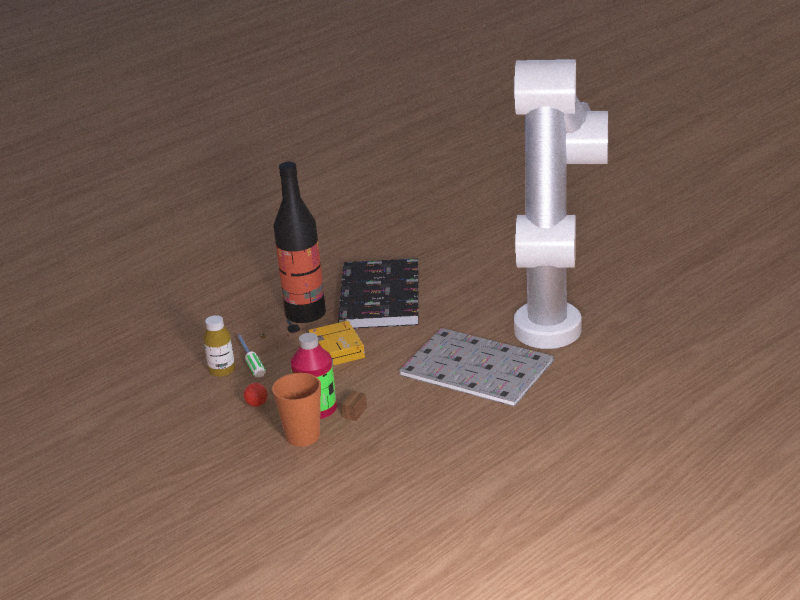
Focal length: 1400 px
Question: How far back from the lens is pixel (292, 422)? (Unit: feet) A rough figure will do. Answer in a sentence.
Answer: The estimated depth of pixel (292, 422) from the camera is 7 feet.

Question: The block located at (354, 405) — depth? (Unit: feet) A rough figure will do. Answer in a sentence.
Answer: The block located at (354, 405) has a depth from the camera of 7 feet.

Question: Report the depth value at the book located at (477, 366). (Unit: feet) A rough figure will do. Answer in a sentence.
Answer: In camera coordinates, the book located at (477, 366) has a depth of 8 feet.

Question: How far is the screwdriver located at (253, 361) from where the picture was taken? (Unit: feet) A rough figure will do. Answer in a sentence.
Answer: The screwdriver located at (253, 361) lies at roughly 8 feet from the camera.

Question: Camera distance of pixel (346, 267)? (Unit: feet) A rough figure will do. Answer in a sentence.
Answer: Pixel (346, 267) appears at a camera distance of 9 feet.

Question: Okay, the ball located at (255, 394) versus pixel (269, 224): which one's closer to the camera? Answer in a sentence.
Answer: Depth-wise, of the ball located at (255, 394) and pixel (269, 224), the nearer is the ball located at (255, 394).

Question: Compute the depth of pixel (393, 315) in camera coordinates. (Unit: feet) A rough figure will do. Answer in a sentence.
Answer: The estimated depth of pixel (393, 315) from the camera is 8 feet.

